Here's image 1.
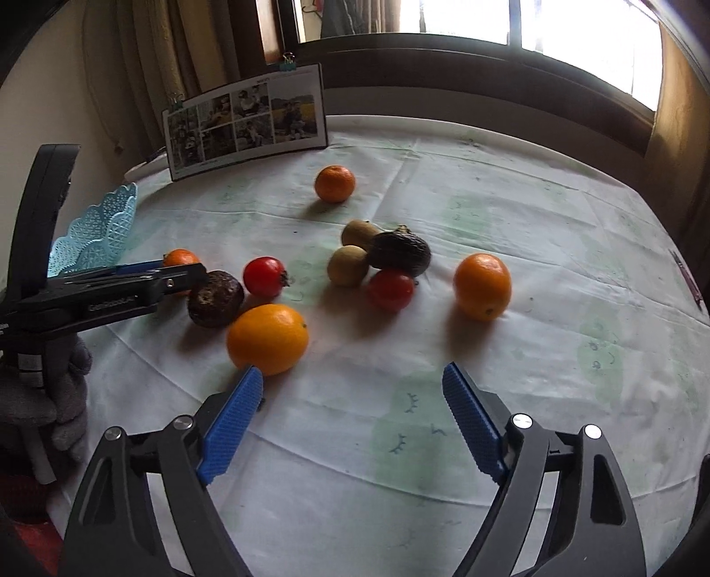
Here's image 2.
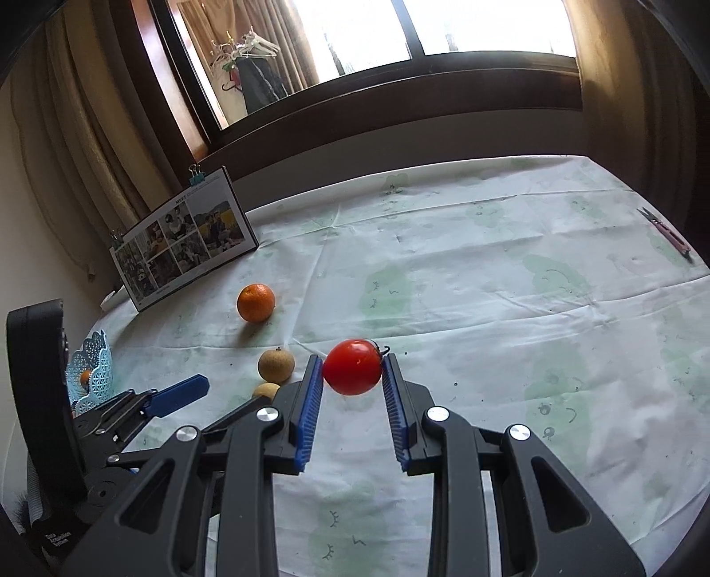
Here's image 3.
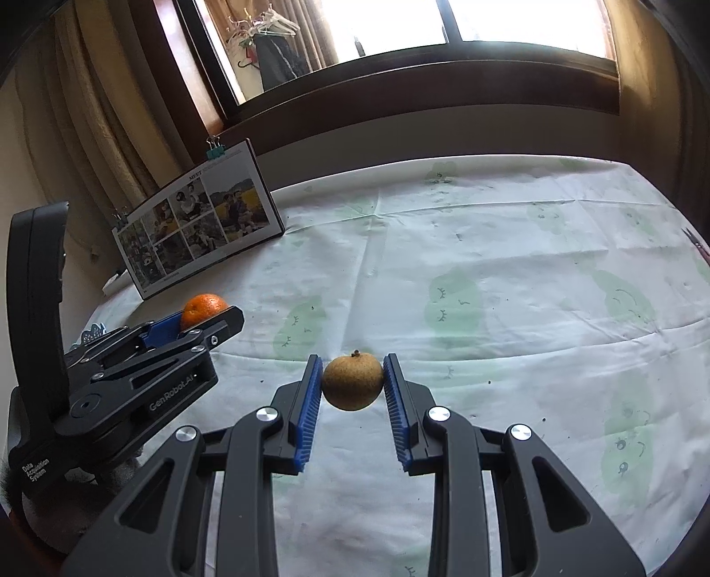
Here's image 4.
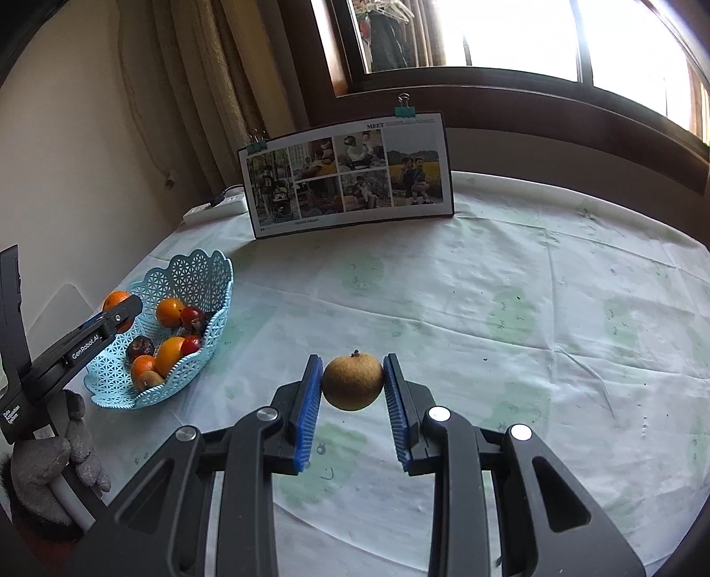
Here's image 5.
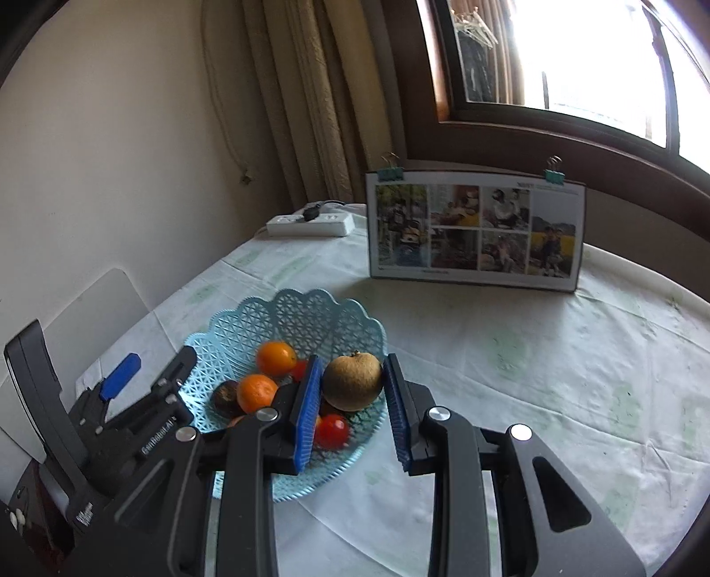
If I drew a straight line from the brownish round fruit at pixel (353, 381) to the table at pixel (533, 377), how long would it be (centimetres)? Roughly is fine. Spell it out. Twenty centimetres.
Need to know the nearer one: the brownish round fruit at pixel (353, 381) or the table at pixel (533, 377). The brownish round fruit.
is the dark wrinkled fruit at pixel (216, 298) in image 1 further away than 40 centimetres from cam No.
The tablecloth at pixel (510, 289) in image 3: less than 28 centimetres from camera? Yes.
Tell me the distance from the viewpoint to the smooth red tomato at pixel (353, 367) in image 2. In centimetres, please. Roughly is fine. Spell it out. Eleven centimetres.
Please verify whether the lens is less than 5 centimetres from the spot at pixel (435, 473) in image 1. No.
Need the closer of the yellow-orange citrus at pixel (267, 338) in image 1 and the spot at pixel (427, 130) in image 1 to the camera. The yellow-orange citrus at pixel (267, 338) in image 1.
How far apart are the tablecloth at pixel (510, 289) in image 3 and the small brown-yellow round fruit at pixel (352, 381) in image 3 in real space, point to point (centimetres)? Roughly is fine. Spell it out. Fifteen centimetres.
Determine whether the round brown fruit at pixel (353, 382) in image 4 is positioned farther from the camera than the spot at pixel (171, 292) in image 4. No.
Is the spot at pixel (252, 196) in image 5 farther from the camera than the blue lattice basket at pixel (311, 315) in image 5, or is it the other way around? The spot at pixel (252, 196) in image 5.
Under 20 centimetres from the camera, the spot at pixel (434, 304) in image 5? No.
